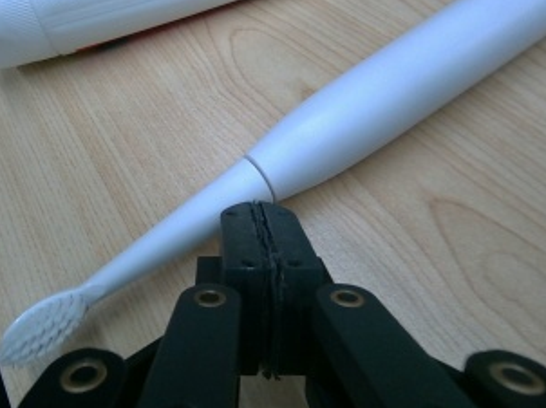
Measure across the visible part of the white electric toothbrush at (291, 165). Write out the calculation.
True span ≈ 2.0 cm
Edges: (269, 132), (306, 187)
Apparent span = √((306 - 269)² + (187 - 132)²) = 66 px
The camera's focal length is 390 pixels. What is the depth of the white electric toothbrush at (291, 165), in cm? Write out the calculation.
Distance = focal length × true span / apparent span = 390 × 2.0 / 66 = 11.8 cm
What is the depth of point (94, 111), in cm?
15.1
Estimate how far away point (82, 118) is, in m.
0.150
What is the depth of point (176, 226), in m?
0.092
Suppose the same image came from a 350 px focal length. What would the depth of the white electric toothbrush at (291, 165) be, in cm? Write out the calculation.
Distance = focal length × true span / apparent span = 350 × 2.0 / 66 = 10.6 cm
